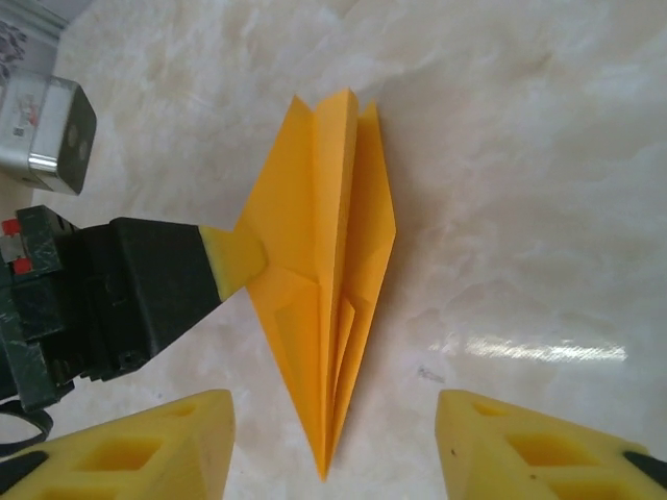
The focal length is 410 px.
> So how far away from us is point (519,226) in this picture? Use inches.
Estimated at 7.1 inches.
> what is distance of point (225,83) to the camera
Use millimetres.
Looks like 332 millimetres.
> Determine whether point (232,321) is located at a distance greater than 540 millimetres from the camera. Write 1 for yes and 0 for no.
0
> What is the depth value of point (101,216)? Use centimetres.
42.3 centimetres or so.
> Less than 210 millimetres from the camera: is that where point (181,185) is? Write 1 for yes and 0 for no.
0
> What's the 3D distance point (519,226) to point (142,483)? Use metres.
It comes to 0.171 metres.
